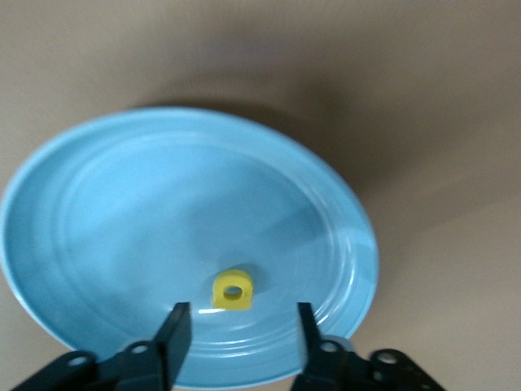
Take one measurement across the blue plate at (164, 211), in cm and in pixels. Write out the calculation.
Actual span ~ 18.7 cm
Edge pixels: (10, 182), (368, 309)
Span in pixels = sqrt((368 - 10)**2 + (309 - 182)**2) = 380 px
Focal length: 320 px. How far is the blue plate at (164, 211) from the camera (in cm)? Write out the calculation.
Distance = focal length * actual span / span in pixels = 320 * 18.7 / 380 = 15.7 cm
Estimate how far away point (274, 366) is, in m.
0.21
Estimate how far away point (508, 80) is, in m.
0.14
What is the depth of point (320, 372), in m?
0.09
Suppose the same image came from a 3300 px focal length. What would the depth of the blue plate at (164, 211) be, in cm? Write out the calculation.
Distance = focal length * actual span / span in pixels = 3300 * 18.7 / 380 = 162.4 cm
